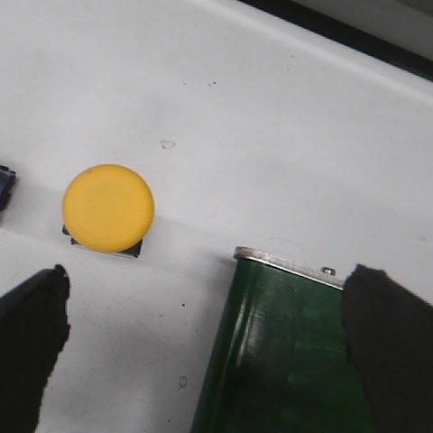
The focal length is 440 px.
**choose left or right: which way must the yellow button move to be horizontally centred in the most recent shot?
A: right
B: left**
A

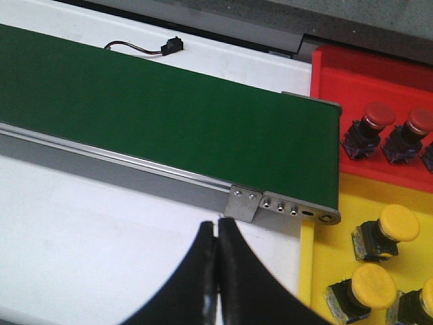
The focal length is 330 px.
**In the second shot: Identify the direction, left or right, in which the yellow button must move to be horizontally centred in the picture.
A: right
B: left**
B

